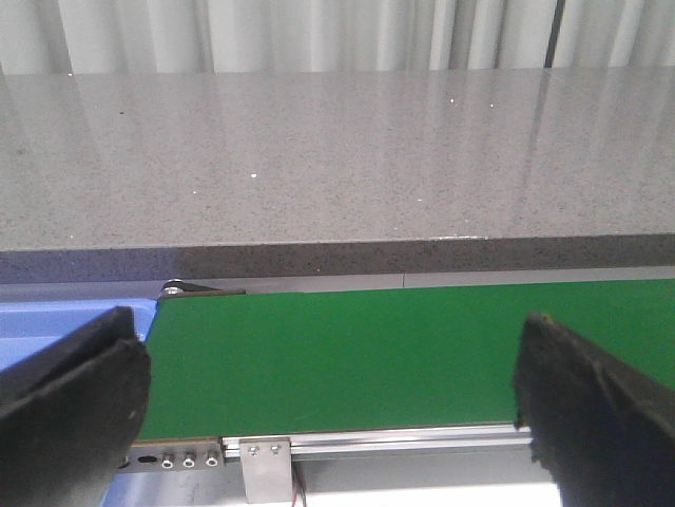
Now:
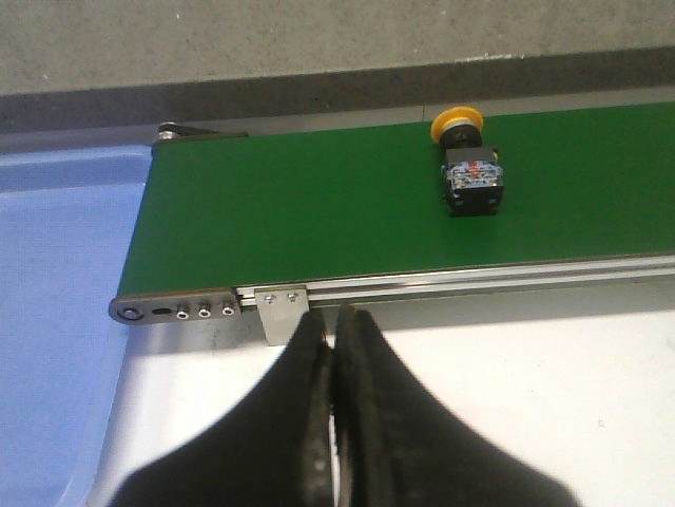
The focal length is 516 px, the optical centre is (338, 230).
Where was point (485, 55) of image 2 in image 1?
[455, 235]
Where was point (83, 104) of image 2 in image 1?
[101, 261]
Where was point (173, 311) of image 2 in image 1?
[159, 459]
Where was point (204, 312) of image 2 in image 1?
[188, 461]
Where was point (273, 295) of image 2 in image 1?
[257, 446]
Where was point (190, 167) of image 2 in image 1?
[190, 320]
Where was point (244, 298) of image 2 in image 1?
[228, 449]
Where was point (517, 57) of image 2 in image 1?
[482, 238]
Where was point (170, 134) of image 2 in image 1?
[175, 290]
